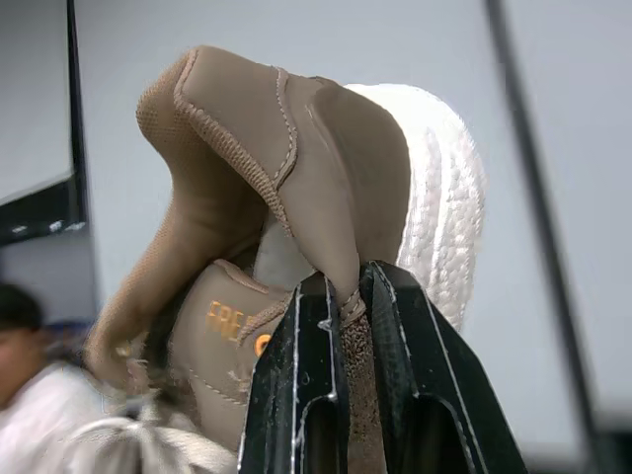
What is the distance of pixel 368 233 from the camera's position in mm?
107

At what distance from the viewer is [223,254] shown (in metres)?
0.136

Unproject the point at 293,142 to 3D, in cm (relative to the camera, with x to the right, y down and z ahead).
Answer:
(-0.6, -2.6, 10.1)

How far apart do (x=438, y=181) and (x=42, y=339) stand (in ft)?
3.593

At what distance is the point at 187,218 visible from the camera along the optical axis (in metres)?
0.124

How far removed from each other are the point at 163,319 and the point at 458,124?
0.442 ft

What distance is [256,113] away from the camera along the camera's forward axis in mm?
102

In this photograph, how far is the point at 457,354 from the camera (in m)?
0.067

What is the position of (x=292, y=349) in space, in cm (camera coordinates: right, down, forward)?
(-0.4, 1.9, 6.9)

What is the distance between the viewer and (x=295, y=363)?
0.218 ft

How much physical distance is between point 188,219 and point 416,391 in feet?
0.298

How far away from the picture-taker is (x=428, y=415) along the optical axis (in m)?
0.062

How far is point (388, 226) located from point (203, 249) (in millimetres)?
62

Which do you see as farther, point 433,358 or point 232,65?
point 232,65

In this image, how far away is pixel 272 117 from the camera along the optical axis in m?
0.103

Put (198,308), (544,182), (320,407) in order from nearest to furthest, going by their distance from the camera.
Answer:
(320,407)
(198,308)
(544,182)

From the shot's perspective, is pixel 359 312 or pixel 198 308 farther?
pixel 198 308

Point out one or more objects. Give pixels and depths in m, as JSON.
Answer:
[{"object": "large shoe", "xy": [257, 178], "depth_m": 0.100}]
